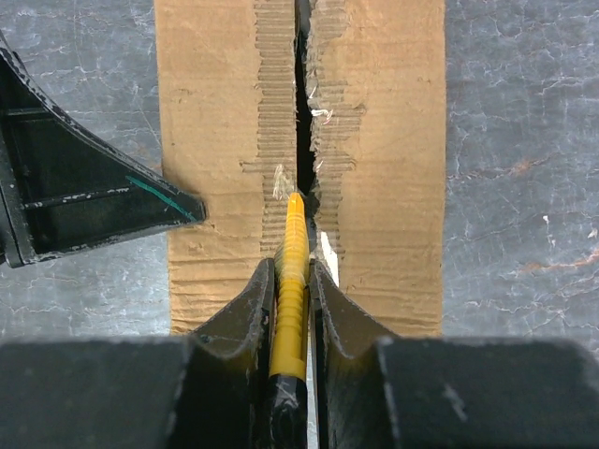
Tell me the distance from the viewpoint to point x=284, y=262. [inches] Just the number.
5.3

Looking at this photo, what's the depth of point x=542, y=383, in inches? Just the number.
1.3

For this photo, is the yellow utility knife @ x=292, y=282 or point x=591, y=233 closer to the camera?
yellow utility knife @ x=292, y=282

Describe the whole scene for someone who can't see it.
A piece of brown cardboard lies on a scuffed grey surface, with a ragged gap running down its middle. Dark gripper fingers at the bottom hold a slim yellow tool pointing at the gap, and a black wedge-shaped part reaches in from the left.

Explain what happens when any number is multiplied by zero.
The result is always zero.

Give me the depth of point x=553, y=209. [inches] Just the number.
14.0

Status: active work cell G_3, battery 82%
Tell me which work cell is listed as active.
Work cell G_3

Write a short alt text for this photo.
A gripper holds a slim yellow tool over a piece of brown cardboard with a ragged slit.

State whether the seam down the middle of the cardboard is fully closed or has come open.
The seam has come open, leaving a dark gap in its upper part.

